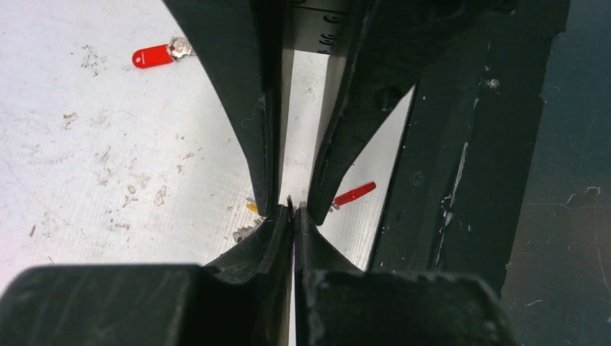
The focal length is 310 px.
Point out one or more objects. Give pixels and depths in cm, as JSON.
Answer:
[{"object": "red key", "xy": [155, 55], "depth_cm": 33.7}]

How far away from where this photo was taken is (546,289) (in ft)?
1.03

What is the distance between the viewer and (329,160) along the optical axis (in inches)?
4.47

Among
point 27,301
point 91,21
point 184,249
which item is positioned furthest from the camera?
point 91,21

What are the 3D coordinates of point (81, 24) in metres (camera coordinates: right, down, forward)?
(-0.249, -0.170, 0.345)

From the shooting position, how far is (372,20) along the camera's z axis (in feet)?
0.22

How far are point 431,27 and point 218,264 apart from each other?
2.92 inches

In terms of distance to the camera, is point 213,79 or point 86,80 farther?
point 86,80

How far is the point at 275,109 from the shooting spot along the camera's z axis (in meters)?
0.10

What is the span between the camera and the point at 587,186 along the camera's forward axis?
32.2cm

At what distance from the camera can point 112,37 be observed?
0.34 meters

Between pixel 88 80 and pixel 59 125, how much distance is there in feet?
0.19

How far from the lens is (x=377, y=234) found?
32.0 cm

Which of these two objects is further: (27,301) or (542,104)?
(542,104)

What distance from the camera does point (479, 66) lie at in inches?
13.16

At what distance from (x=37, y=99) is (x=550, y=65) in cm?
56.0

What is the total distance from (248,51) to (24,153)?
38.1cm

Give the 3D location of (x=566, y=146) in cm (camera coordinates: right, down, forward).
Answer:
(27.8, -3.2, 32.6)
